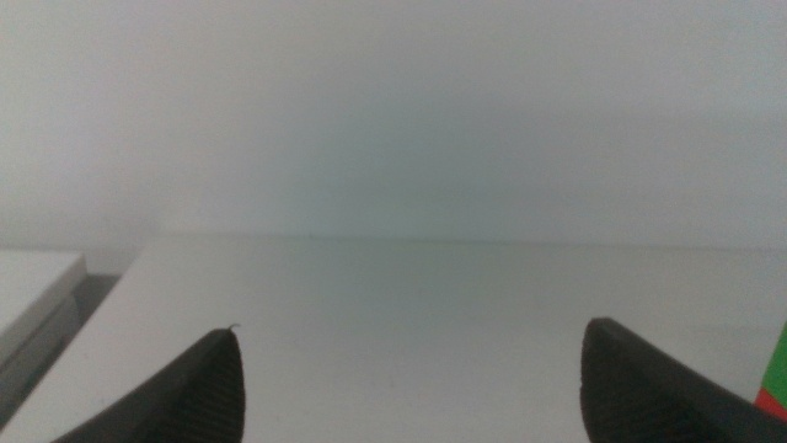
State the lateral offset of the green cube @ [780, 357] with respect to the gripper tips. Right 0.228 m
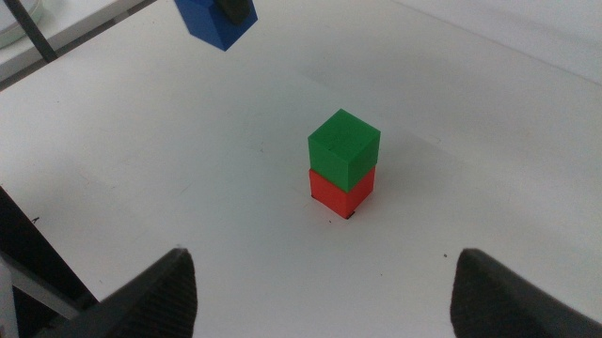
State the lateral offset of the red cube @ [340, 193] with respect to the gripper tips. Right 0.032 m
